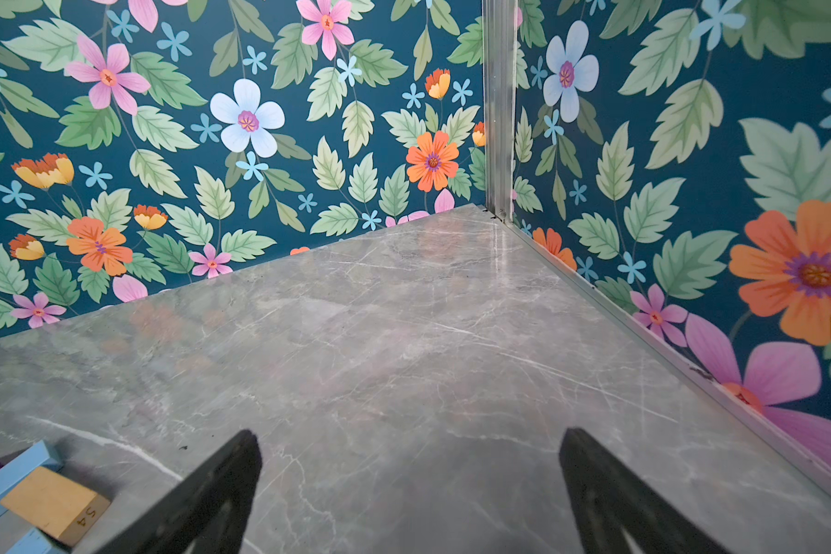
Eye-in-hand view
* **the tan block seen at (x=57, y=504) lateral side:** Left.
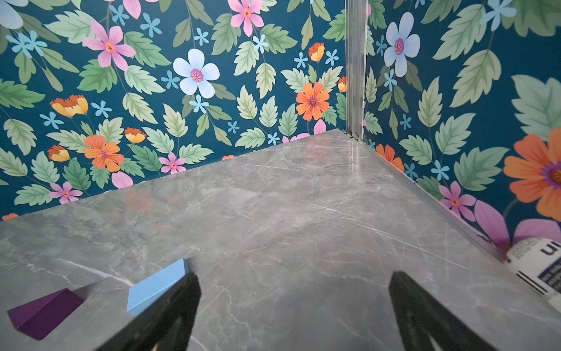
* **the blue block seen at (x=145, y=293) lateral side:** Left.
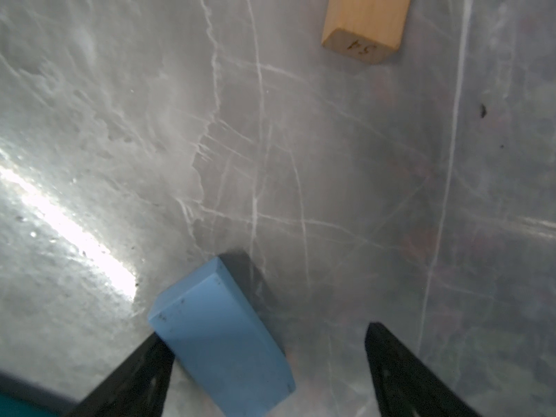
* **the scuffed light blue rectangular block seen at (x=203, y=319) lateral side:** Left.
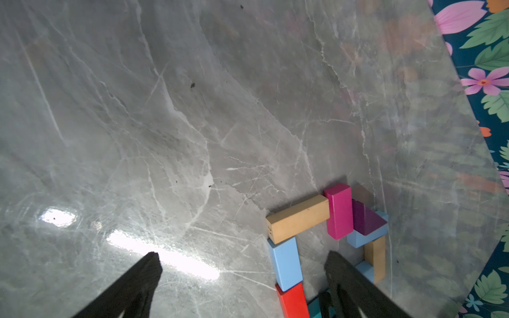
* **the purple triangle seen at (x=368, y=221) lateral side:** Right.
